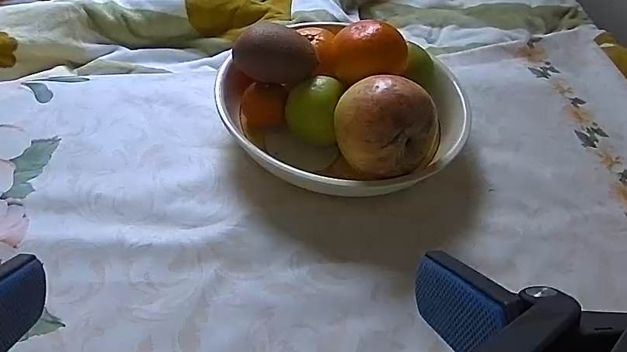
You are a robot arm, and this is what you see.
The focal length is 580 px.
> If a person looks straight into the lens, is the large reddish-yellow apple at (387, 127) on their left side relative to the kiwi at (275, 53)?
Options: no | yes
yes
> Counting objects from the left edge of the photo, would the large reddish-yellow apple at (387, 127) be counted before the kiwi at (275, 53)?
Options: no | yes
no
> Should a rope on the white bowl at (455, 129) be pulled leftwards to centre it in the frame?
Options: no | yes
yes
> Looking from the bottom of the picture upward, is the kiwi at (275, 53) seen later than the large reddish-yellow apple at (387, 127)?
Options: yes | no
yes
